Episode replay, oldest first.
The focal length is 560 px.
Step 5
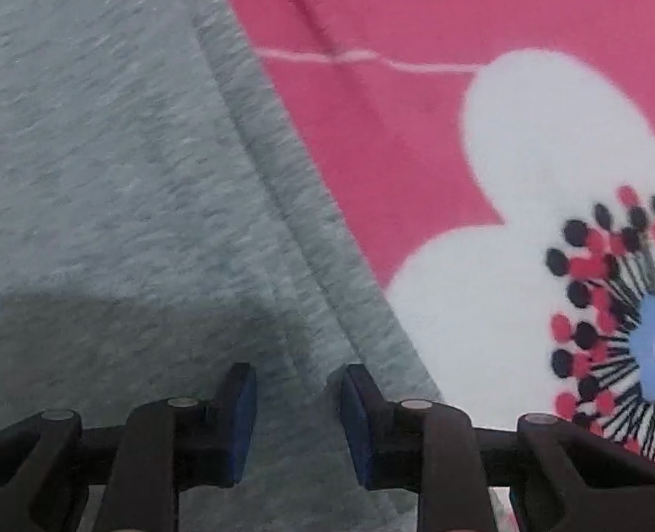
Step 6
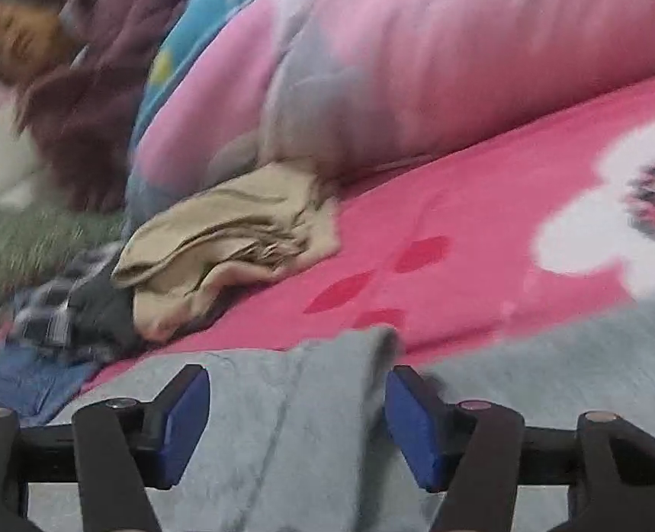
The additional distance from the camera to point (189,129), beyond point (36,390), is 175 millimetres.
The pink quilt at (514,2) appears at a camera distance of 467 millimetres.
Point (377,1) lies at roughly 538 millimetres from the camera.
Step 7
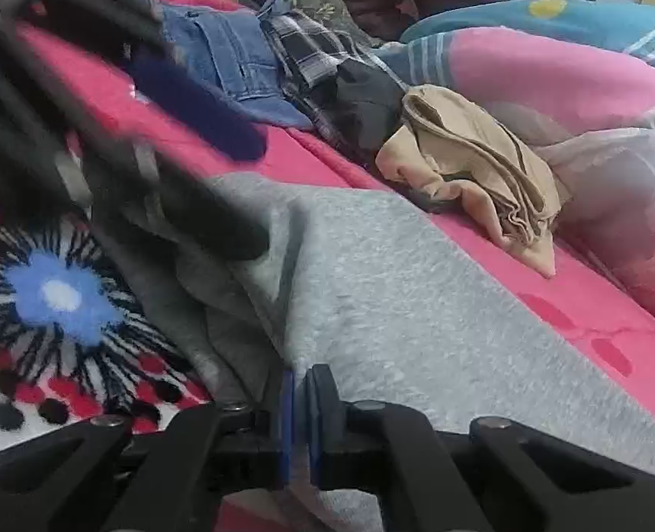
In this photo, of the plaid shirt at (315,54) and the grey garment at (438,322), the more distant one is the plaid shirt.
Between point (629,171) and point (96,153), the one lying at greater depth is point (629,171).
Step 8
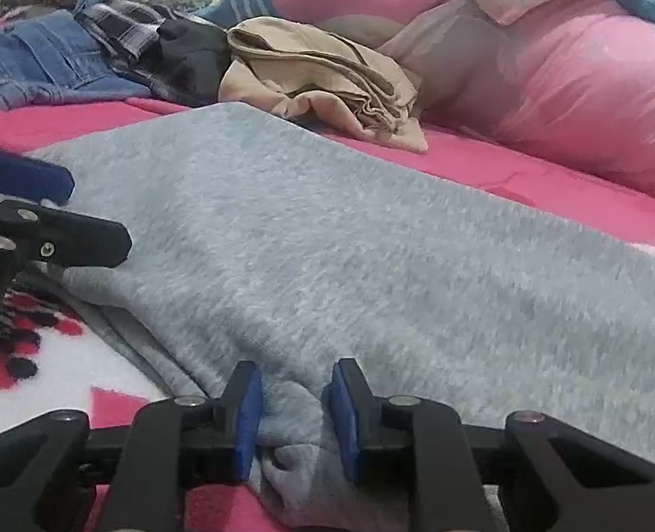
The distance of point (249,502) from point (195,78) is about 454 millimetres.
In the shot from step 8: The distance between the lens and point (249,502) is 126 millimetres.
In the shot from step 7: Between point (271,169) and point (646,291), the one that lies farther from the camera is point (646,291).
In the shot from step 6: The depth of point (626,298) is 271 millimetres.
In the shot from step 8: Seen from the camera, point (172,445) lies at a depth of 82 millimetres.
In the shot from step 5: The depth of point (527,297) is 191 millimetres.
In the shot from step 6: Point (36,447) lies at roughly 81 millimetres from the camera.
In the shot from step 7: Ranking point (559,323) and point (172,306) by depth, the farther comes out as point (559,323).
